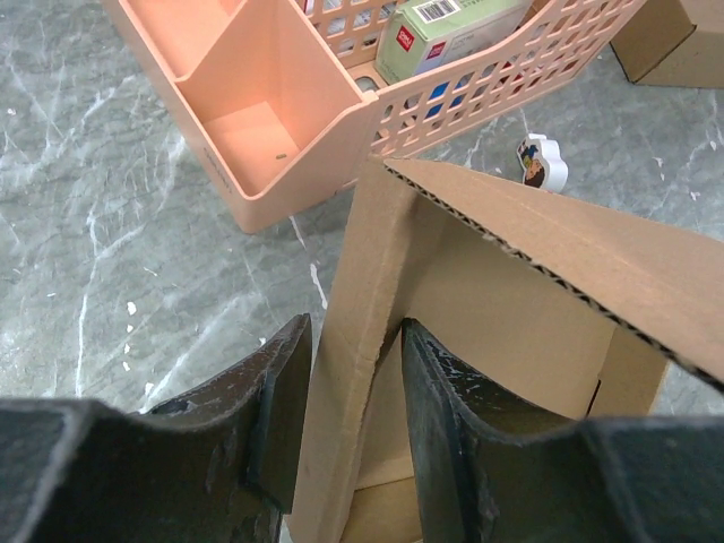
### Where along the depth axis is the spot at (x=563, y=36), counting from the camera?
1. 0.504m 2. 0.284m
2. 0.284m

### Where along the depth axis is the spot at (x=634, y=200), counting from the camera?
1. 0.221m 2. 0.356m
2. 0.356m

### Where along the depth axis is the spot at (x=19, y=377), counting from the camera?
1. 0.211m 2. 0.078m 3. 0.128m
1. 0.211m

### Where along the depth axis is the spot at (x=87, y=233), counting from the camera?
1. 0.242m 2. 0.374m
1. 0.242m

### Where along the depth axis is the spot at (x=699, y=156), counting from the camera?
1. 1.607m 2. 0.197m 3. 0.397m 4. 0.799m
3. 0.397m

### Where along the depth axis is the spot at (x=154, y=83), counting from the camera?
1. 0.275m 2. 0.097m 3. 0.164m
1. 0.275m

